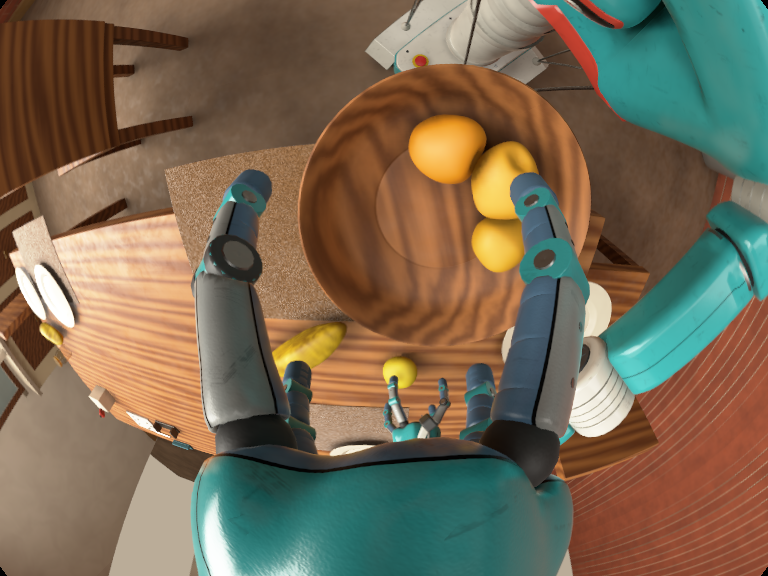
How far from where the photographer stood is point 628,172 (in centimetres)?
94.6

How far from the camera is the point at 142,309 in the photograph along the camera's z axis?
0.52 metres

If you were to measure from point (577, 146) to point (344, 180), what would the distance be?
0.28m

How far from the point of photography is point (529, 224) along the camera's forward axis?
0.07 m

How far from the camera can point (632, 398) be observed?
0.21 meters

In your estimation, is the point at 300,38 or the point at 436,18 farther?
the point at 300,38

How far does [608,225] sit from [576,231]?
1213mm

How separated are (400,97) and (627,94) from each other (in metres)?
0.26

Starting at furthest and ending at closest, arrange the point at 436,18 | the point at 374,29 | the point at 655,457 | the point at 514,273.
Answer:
the point at 655,457, the point at 374,29, the point at 436,18, the point at 514,273

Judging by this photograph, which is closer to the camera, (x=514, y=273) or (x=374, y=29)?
(x=514, y=273)

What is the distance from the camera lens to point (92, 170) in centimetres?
93.9

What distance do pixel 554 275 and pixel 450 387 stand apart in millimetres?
613

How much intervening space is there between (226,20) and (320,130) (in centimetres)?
67.9

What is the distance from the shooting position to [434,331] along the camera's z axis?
415mm

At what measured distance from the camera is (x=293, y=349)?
465 mm

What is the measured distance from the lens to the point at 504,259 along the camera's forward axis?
340mm

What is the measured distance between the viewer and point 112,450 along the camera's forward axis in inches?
79.18

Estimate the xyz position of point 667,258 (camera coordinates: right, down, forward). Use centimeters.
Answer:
(181.3, -18.9, 117.9)

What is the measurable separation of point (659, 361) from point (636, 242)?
1532 millimetres

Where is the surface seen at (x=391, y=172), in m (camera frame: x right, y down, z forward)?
(0.010, -0.149, 0.349)

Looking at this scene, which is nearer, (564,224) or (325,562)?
(325,562)

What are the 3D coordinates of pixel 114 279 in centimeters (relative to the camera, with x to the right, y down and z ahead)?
(-64.4, -2.0, 46.8)

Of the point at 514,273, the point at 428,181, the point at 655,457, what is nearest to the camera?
the point at 428,181
